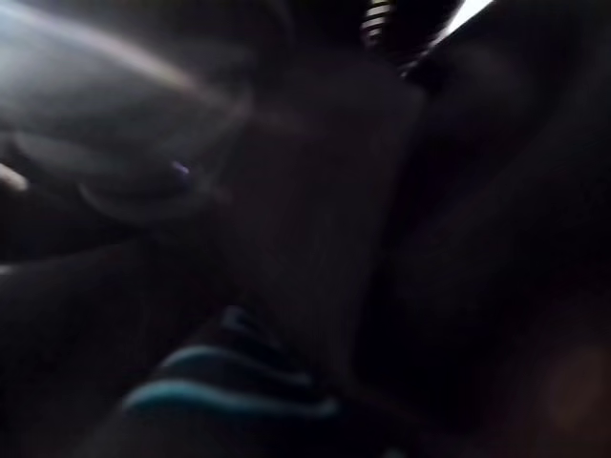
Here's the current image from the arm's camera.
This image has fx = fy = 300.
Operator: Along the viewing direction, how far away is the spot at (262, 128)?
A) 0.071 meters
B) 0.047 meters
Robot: A) 0.071 meters
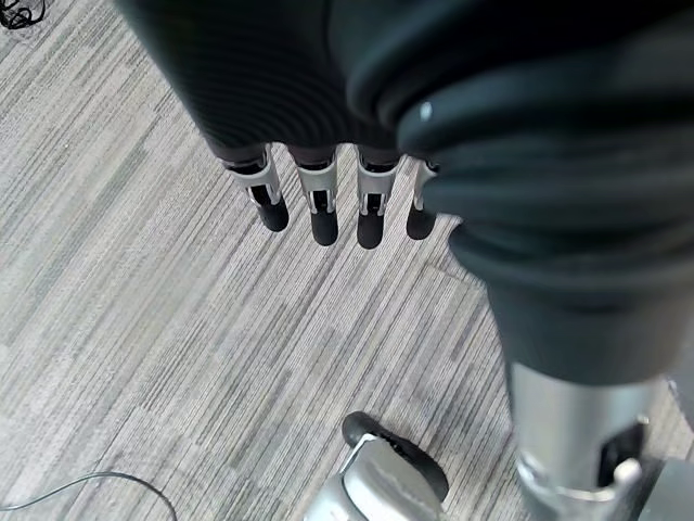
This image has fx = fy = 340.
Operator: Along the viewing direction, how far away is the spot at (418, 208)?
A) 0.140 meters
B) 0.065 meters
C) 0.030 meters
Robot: A) 0.140 meters
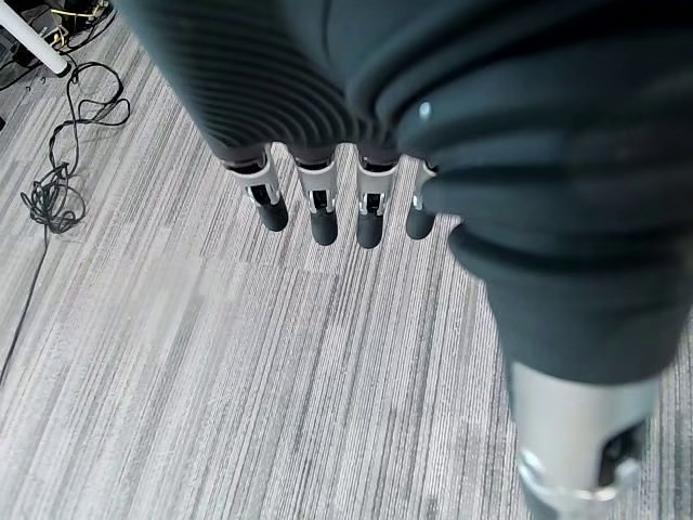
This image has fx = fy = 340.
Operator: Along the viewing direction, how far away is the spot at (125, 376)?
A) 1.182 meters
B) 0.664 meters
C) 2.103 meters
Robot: B) 0.664 meters
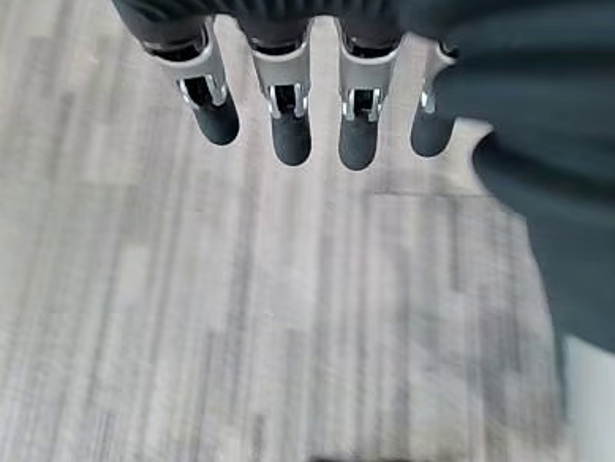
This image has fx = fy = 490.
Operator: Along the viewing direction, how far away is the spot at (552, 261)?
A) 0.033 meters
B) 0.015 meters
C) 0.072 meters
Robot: C) 0.072 meters
